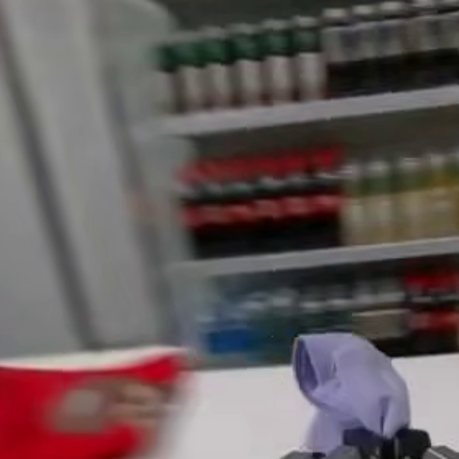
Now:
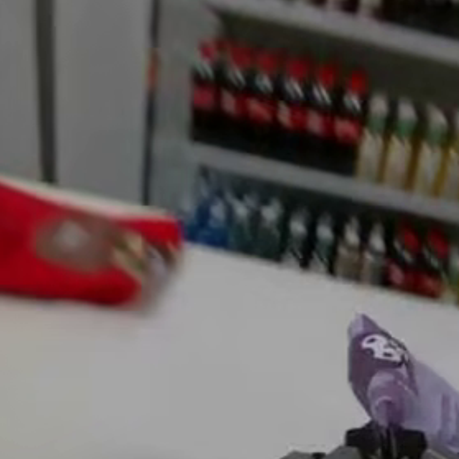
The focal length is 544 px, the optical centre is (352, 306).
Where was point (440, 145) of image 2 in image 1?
[419, 187]
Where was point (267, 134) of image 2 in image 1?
[257, 230]
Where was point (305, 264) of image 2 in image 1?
hidden
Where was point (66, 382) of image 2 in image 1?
out of view
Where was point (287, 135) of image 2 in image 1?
[275, 226]
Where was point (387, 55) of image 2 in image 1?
[346, 121]
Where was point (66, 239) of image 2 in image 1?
[73, 406]
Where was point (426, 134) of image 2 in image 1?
[403, 180]
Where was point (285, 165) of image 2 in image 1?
[282, 253]
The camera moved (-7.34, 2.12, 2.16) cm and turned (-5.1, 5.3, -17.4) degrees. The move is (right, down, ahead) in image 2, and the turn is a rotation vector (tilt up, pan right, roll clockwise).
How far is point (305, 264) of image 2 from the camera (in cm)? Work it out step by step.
In image 1: hidden, so can't triangulate
Depth by eye: about 146.7 cm
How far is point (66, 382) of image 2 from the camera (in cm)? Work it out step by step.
In image 1: out of view, so can't triangulate
Depth by eye: about 37.6 cm
